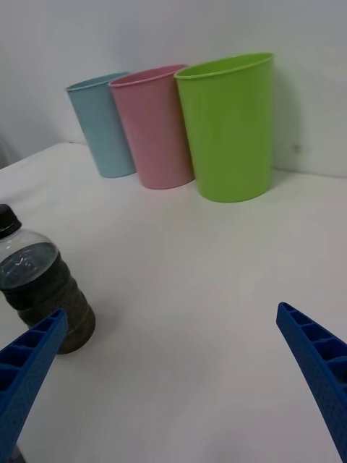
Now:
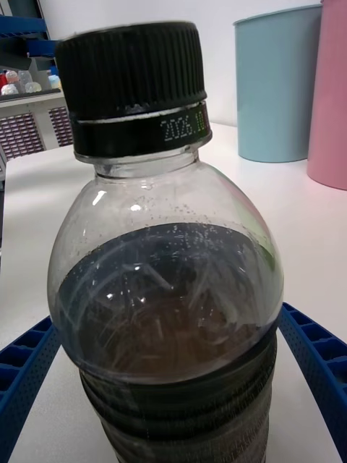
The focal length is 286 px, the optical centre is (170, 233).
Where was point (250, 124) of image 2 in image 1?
[97, 153]
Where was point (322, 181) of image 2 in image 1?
[146, 185]
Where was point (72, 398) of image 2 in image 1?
[12, 338]
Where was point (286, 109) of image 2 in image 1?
[116, 142]
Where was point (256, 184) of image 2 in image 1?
[108, 196]
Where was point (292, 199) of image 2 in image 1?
[127, 202]
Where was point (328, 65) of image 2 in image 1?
[123, 121]
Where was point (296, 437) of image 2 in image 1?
[110, 312]
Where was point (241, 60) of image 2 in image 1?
[77, 113]
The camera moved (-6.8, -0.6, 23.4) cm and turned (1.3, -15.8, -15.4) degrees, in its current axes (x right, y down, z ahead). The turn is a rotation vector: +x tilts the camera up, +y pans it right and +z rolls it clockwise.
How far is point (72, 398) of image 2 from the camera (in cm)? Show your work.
In image 1: (12, 338)
Lens distortion: small
With the camera's turn undone = (12, 338) rotated by (-1.3, 15.8, 15.4) degrees = (82, 302)
Parallax in y = 302 − 398 = -96 px
Pixels from centre = 302 − 233 = 69 px
Depth = (focal length × move down − pixels from centre × move ahead) ÷ parallax = (286 × (-0.6) − 69 × 23.4) ÷ (-96) = (-171.6 − 1614.6) ÷ (-96) = -1786.2 ÷ (-96) = 18.6 cm
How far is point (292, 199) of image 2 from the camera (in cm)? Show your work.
In image 1: (127, 202)
Lens distortion: small
With the camera's turn undone = (127, 202) rotated by (-1.3, 15.8, 15.4) degrees = (214, 209)
Parallax in x = 214 − 292 = -78 px
Pixels from centre = 214 − 170 = 44 px
Depth = (focal length × move right − pixels from centre × move ahead) ÷ parallax = (286 × (-6.8) − 44 × 23.4) ÷ (-78) = (-1944.8 − 1029.6) ÷ (-78) = -2974.4 ÷ (-78) = 38.1 cm
